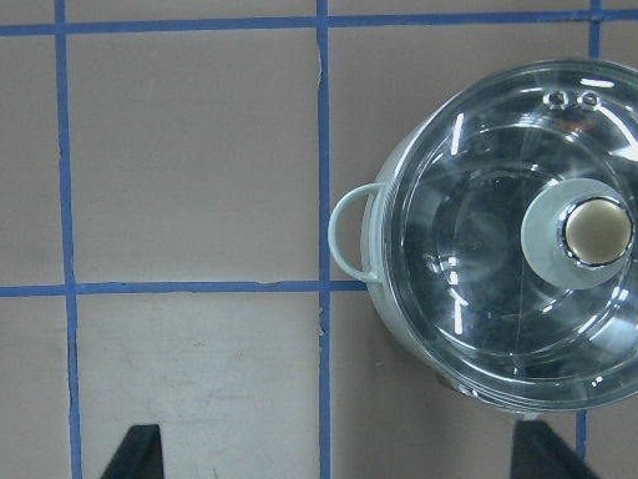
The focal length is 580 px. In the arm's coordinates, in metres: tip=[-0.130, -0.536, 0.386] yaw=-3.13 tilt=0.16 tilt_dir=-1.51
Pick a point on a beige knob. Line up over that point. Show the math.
Beige knob: at (598, 230)
Going straight down, the gripper lands at: (320, 320)
Gap right in the picture ≈ 0.157 m
Gap up in the picture ≈ 0.067 m
Picture right, in the arm's axes = (cos(yaw), sin(yaw)) = (cos(-3.13), sin(-3.13)) = (-1.000, -0.012)
Picture up, in the arm's axes = (-sin(yaw), cos(yaw)) = (0.012, -1.000)
Move = gap right × picture right + gap up × picture up = 0.157 × (-1.000, -0.012) + 0.067 × (0.012, -1.000) = (-0.156, -0.069) m
Target = tip + move = (-0.130, -0.536) + (-0.156, -0.069) = (-0.286, -0.605) m
Length of the move = √((-0.156)² + (-0.069)²) = 0.171 m
Lined up before moving (within 0.02 m)? 0.171 ≥ 0.02, so no
